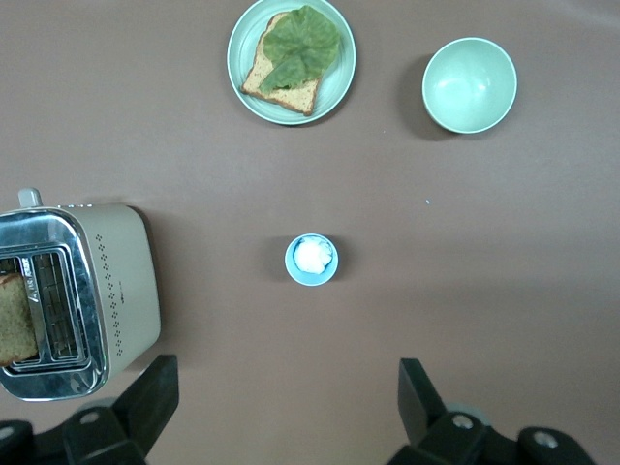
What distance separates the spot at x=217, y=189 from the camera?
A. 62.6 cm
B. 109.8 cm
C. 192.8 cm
A
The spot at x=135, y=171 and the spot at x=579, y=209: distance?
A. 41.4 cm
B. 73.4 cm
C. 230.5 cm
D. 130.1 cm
B
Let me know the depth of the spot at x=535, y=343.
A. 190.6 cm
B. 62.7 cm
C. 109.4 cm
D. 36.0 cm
B
